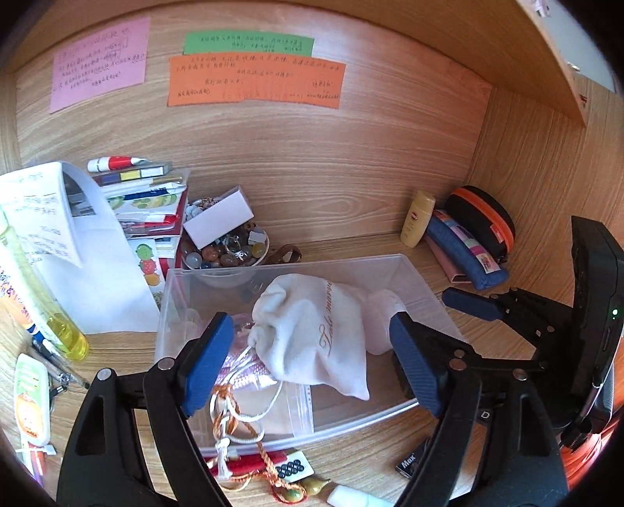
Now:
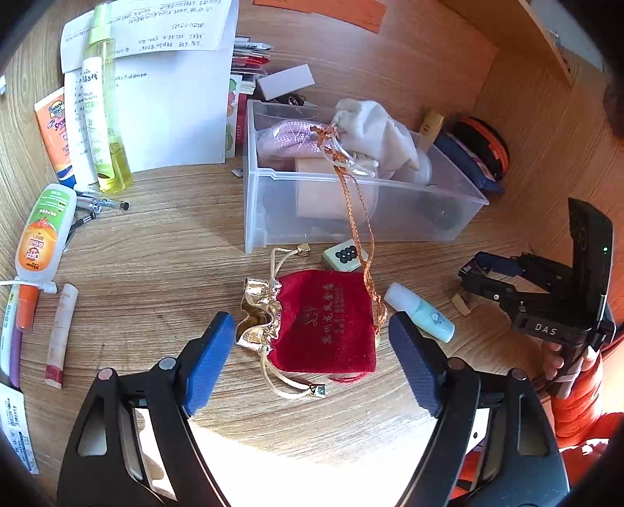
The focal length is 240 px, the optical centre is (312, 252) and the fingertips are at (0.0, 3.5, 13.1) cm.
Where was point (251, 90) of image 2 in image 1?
[172, 252]
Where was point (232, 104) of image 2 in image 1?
[156, 272]
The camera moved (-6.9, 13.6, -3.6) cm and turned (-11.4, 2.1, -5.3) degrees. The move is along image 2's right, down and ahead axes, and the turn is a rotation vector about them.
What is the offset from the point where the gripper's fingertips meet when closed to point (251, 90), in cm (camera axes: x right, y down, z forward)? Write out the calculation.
Match in image 1: (172, 252)
Lens distortion: too large to triangulate
Estimated depth ≈ 22.5 cm
Right of the camera ≈ -7.0 cm
Down from the camera ≈ -18.7 cm
From the fingertips = (right, down, depth) - fingertips = (-7.0, -18.7, 22.5) - (0.0, 3.5, 13.1) = (-7.0, -22.2, 9.4) cm
Between the fingers? no
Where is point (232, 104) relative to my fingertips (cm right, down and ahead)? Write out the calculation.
Match in image 1: (156, 272)
Lens distortion: too large to triangulate
Estimated depth ≈ 22.7 cm
Right of the camera ≈ -9.1 cm
Down from the camera ≈ -17.1 cm
From the fingertips = (right, down, depth) - fingertips = (-9.1, -17.1, 22.7) - (0.0, 3.5, 13.1) = (-9.1, -20.6, 9.6) cm
Between the fingers? no
